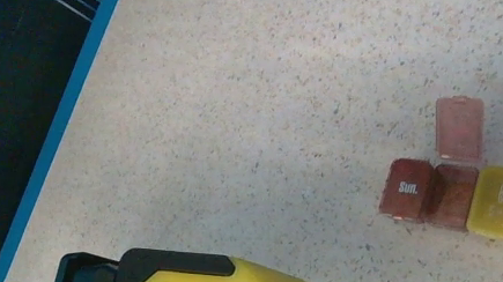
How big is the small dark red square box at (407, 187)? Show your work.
Real size ≈ 3.9 cm
Edge pixels: (399, 218), (416, 159)
Size in the image = √((416 − 399)² + (218 − 159)²) = 61 px
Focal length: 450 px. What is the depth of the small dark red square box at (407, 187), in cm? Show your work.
Depth = focal length × real size ÷ size in the image = 450 × 3.9 ÷ 61 = 28.8 cm
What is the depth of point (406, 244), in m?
0.302
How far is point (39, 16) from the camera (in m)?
0.670
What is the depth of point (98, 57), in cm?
65.9
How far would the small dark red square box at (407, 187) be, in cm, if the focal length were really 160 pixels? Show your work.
Depth = focal length × real size ÷ size in the image = 160 × 3.9 ÷ 61 = 10.2 cm
